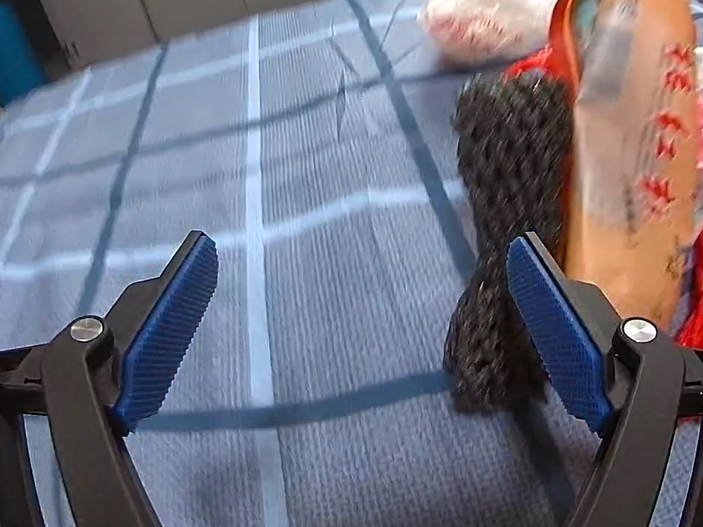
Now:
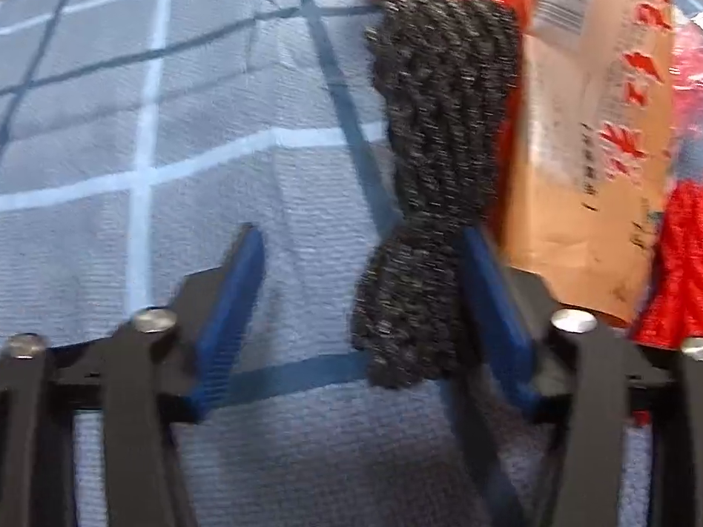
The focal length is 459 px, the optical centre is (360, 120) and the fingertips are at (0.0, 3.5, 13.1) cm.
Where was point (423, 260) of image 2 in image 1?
[494, 295]
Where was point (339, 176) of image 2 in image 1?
[425, 227]
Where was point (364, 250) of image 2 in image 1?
[448, 289]
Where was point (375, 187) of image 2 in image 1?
[457, 236]
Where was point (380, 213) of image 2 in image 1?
[460, 257]
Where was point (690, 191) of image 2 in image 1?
out of view
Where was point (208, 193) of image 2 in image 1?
[314, 247]
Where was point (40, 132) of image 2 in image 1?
[151, 196]
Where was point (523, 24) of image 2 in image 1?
[572, 95]
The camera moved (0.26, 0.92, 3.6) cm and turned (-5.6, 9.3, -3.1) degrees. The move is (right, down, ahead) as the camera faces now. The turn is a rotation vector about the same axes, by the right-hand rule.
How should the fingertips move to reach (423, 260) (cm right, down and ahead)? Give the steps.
Match in image 1: (494, 295)
Lens distortion: too large to triangulate
Depth ≈ 11.3 cm
Right of the camera ≈ 1.6 cm
Down from the camera ≈ 3.6 cm
From the fingertips = (right, down, depth) − fingertips = (1.6, 3.6, 11.3) − (0.0, 3.5, 13.1) = (1.6, 0.1, -1.8) cm
Between the fingers? yes
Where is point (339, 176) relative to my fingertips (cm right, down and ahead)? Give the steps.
Match in image 1: (425, 227)
Lens distortion: small
With the camera's turn undone = (425, 227) rotated by (5.6, -9.3, 3.1) degrees = (345, 181)
Parallax in x = 345 − 339 = 6 px, too small to triangulate
Depth ≈ 19.1 cm
Right of the camera = (x − centre x) × depth ÷ focal length = (339 − 360) × 19.1 ÷ 459 = -0.9 cm
Down from the camera = (y − centre y) × depth ÷ focal length = (176 − 120) × 19.1 ÷ 459 = 2.3 cm
From the fingertips = (right, down, depth) − fingertips = (-0.9, 2.3, 19.1) − (0.0, 3.5, 13.1) = (-0.9, -1.2, 6.0) cm
Between the fingers? no
